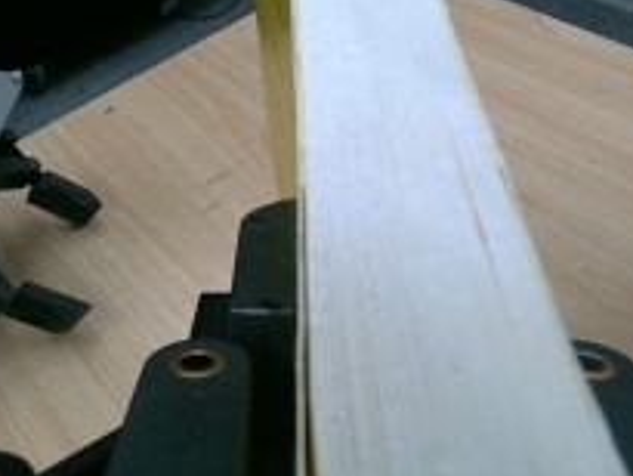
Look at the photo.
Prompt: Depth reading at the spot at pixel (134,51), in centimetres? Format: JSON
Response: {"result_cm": 164.0}

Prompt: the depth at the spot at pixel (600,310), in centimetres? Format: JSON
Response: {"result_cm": 33.8}

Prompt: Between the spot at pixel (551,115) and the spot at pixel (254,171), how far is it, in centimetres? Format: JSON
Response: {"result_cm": 19.5}

